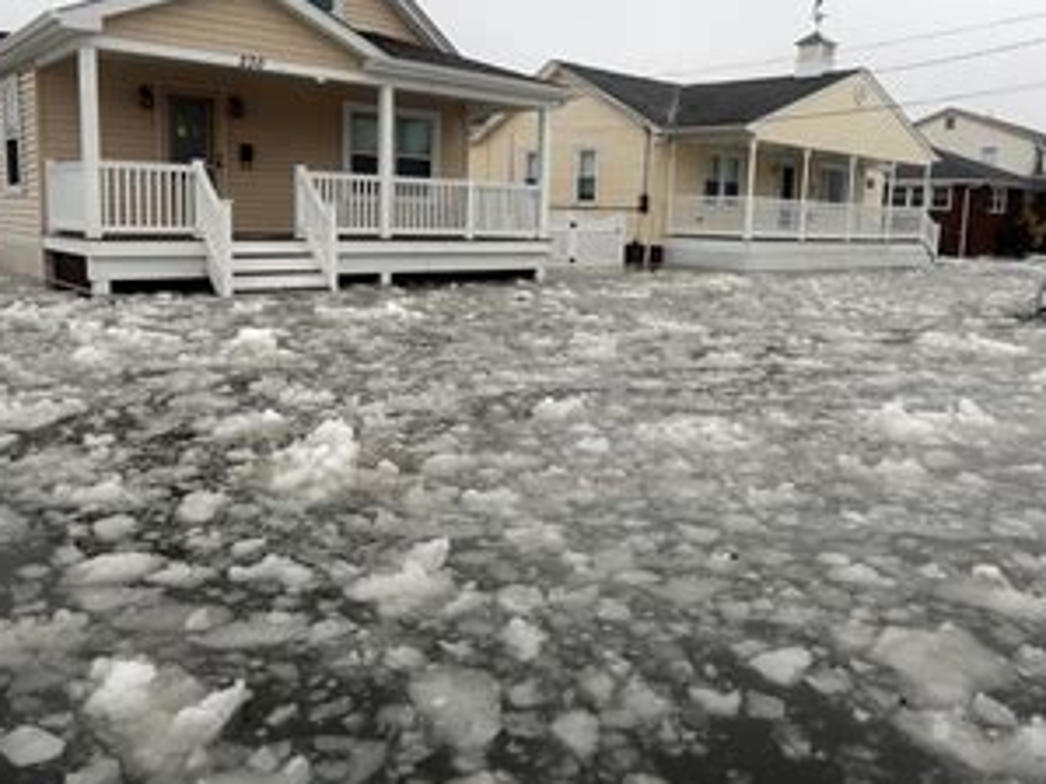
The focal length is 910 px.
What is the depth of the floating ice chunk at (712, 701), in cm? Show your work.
Edges: (689, 697), (743, 702)
Real size: about 15.4 cm
Size in the image = sqrt((743 - 689)^2 + (702 - 697)^2) = 54 px
Distance = focal length * real size / size in the image = 910 * 15.4 / 54 = 259.5 cm
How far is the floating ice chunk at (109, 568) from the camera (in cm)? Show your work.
Edges: (68, 570), (161, 565)
Real size: about 34.2 cm
Size in the image = sqrt((161 - 68)^2 + (570 - 565)^2) = 93 px
Distance = focal length * real size / size in the image = 910 * 34.2 / 93 = 334.6 cm
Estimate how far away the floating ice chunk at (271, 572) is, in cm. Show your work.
Edges: (230, 566), (314, 582)
Real size: about 31.5 cm
Size in the image = sqrt((314 - 230)^2 + (582 - 566)^2) = 86 px
Distance = focal length * real size / size in the image = 910 * 31.5 / 86 = 333.3 cm
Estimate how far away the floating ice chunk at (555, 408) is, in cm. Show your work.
Edges: (531, 411), (586, 406)
Real size: about 37.1 cm
Size in the image = sqrt((586 - 531)^2 + (411 - 406)^2) = 55 px
Distance = focal length * real size / size in the image = 910 * 37.1 / 55 = 613.8 cm
